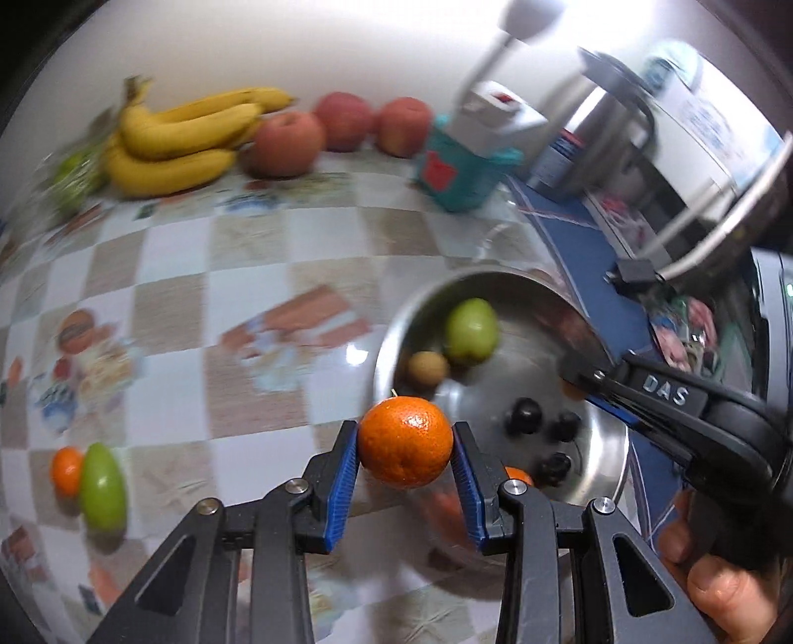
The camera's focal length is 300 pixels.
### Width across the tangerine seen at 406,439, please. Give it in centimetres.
3.4

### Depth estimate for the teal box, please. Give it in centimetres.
25.4

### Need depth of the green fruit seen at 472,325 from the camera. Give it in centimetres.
20.1

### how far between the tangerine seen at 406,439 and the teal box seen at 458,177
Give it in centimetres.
25.4

